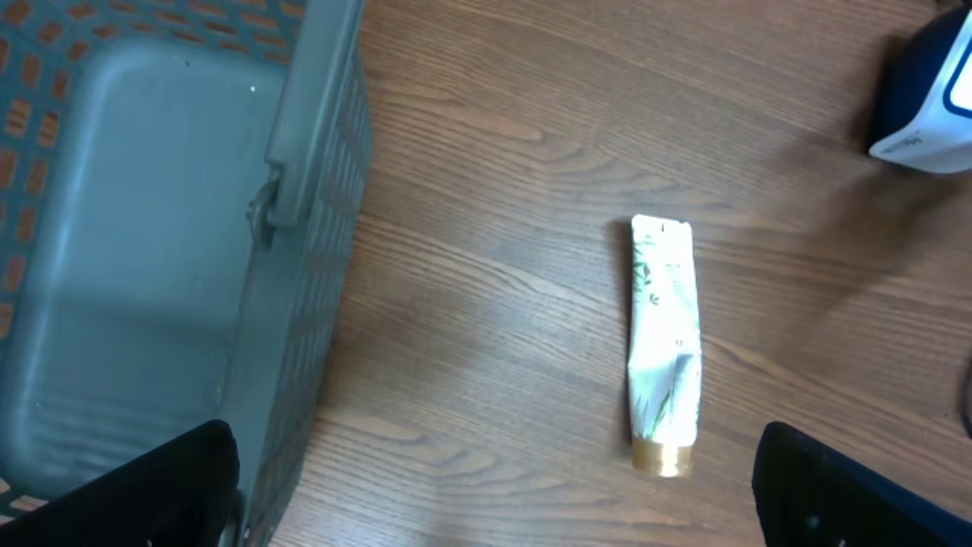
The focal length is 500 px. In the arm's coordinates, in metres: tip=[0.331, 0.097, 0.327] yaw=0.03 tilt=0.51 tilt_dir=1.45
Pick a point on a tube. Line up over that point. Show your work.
Tube: pixel (665, 342)
Where the gripper would land: (454, 330)
Error right in the image: about 0.171 m
Error up in the image: about -0.006 m
Image right, in the arm's axes = (cos(yaw), sin(yaw)) = (cos(0.03), sin(0.03)) = (1.000, 0.030)
Image up, in the arm's axes = (-sin(yaw), cos(yaw)) = (-0.030, 1.000)
Move = error right * image right + error up * image up = 0.171 * (1.000, 0.030) + (-0.006) * (-0.030, 1.000) = (0.171, -0.001) m
Goal = tip + move = (0.331, 0.097) + (0.171, -0.001) = (0.502, 0.096) m
Length of the move = sqrt(0.171^2 + (-0.001)^2) = 0.171 m
Lined up to begin with (within 0.02 m)? 0.171 >= 0.02, so no
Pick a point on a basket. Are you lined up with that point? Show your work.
Basket: pixel (152, 259)
Where the gripper would land: (454, 330)
Error right in the image: about -0.248 m
Error up in the image: about 0.057 m
Image right, in the arm's axes = (cos(yaw), sin(yaw)) = (cos(0.03), sin(0.03)) = (1.000, 0.030)
Image up, in the arm's axes = (-sin(yaw), cos(yaw)) = (-0.030, 1.000)
Move = error right * image right + error up * image up = -0.248 * (1.000, 0.030) + 0.057 * (-0.030, 1.000) = (-0.250, 0.050) m
Goal = tip + move = (0.331, 0.097) + (-0.250, 0.050) = (0.081, 0.147) m
Length of the move = sqrt((-0.250)^2 + 0.050^2) = 0.255 m
Lined up (within 0.02 m)? 0.255 >= 0.02, so no
